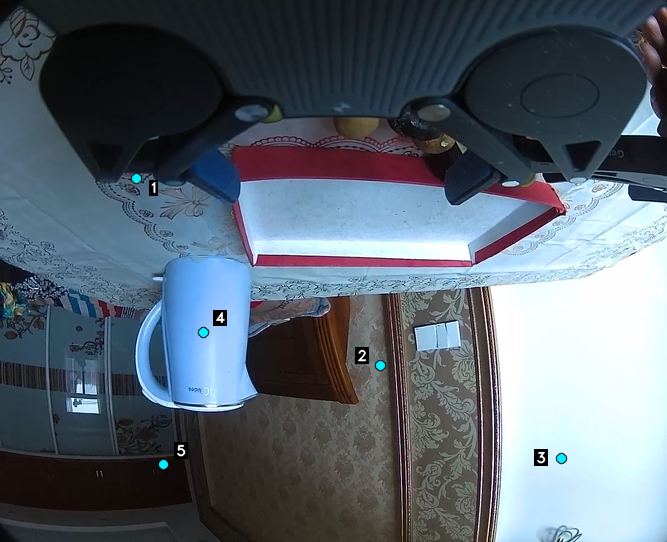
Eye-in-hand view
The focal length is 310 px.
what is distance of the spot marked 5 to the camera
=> 268.1 cm.
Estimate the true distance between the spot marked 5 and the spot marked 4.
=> 360.3 cm.
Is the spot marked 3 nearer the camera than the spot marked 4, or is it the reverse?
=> The spot marked 4.
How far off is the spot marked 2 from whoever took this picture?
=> 128.0 cm.
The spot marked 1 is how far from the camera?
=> 22.2 cm.
